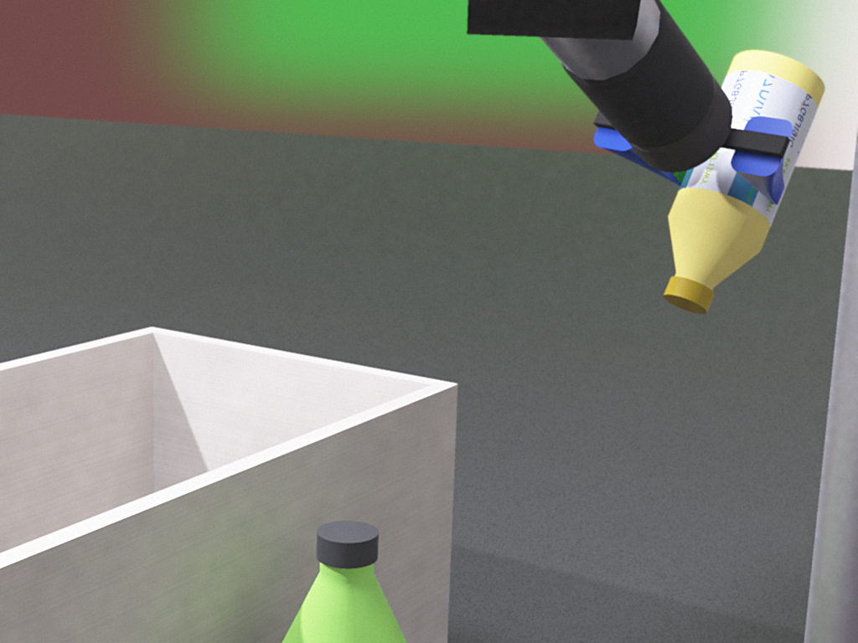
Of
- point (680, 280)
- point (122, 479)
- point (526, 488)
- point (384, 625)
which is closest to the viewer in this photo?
point (384, 625)

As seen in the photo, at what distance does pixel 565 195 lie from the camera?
3761mm

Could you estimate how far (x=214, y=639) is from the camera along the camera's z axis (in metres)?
0.706

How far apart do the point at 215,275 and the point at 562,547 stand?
1.341 m

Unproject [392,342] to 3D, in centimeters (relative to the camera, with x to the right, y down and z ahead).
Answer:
(-5.2, 3.0, 196.8)

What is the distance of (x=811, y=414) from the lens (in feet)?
5.486

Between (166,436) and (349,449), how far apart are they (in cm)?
26.8

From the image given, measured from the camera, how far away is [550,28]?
0.700 metres

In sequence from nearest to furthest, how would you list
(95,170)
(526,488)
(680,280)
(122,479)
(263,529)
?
(263,529) < (680,280) < (122,479) < (526,488) < (95,170)

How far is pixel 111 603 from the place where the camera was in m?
0.635

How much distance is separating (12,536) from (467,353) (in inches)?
41.79

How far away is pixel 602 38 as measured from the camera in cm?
71.0

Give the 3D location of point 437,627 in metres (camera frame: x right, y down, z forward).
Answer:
(0.006, 0.202, 0.914)

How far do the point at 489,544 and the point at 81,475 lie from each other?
0.400 meters

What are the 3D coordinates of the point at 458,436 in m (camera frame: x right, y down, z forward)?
(0.033, 0.127, 1.533)

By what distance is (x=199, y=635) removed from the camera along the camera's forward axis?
27.38 inches

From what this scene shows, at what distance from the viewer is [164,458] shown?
1020 mm

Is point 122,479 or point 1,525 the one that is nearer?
point 1,525

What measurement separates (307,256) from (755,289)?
0.837 metres

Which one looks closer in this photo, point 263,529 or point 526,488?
point 263,529

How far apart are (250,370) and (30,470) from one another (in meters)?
0.160

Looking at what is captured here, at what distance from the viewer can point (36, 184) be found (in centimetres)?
359.1
